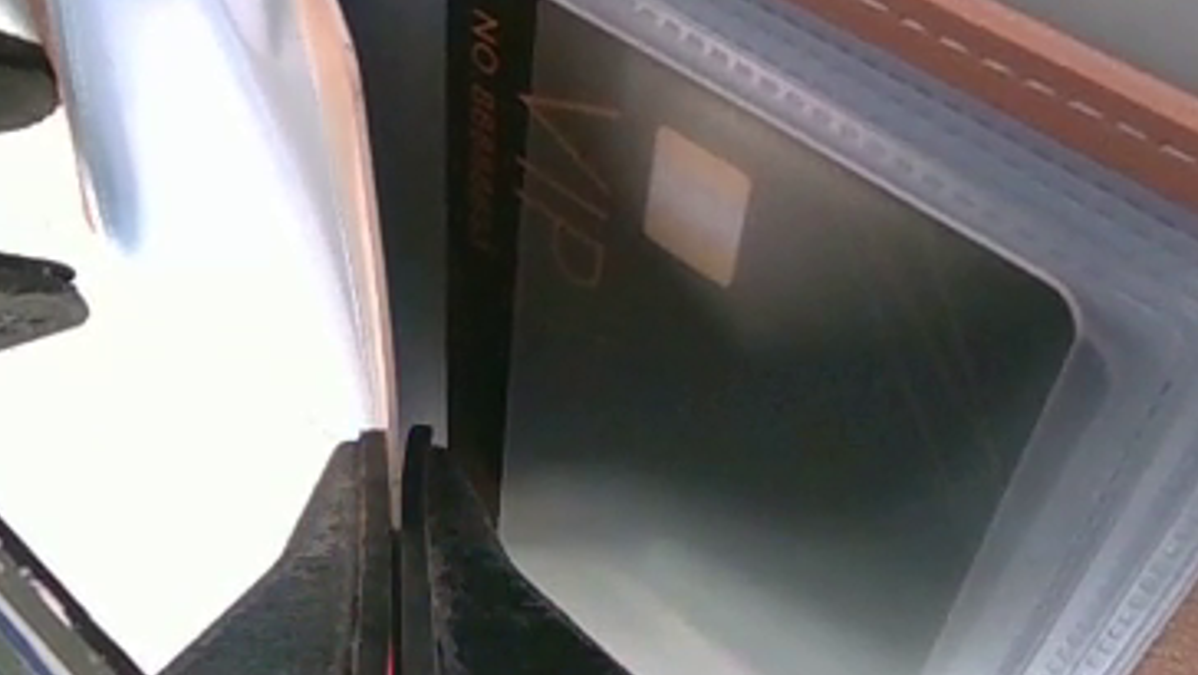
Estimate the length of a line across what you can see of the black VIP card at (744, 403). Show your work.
True size ≈ 5.6 cm
Edge pixels: (452, 236), (981, 538)
Size in the image = √((981 - 452)² + (538 - 236)²) = 609 px
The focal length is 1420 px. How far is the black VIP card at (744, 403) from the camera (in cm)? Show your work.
Depth = focal length × true size / size in the image = 1420 × 5.6 / 609 = 13.1 cm
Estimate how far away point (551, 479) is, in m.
0.15
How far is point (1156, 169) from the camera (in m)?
0.09
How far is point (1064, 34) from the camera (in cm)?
9.1
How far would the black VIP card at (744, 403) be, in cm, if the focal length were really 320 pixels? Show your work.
Depth = focal length × true size / size in the image = 320 × 5.6 / 609 = 2.9 cm
